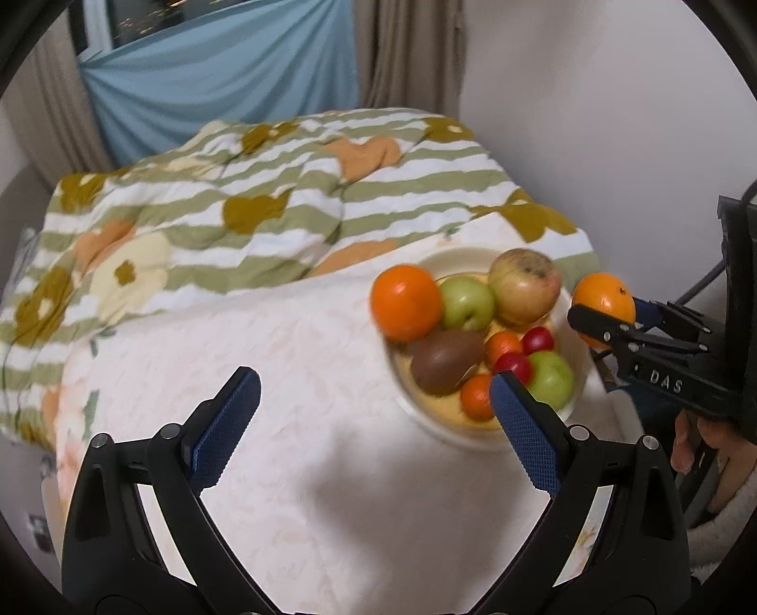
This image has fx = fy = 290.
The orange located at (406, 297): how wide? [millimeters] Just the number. 52
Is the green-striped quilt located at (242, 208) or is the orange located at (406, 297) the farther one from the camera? green-striped quilt
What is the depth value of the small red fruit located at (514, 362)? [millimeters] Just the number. 189
